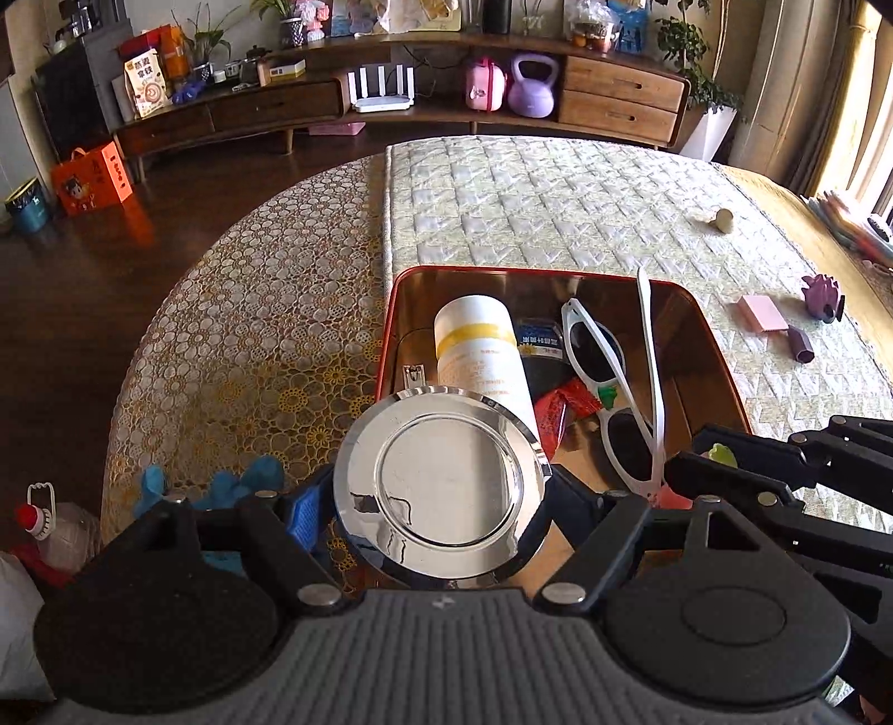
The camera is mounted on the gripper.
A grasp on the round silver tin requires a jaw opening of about 6.3 cm.
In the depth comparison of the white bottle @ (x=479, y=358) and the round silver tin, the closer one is the round silver tin.
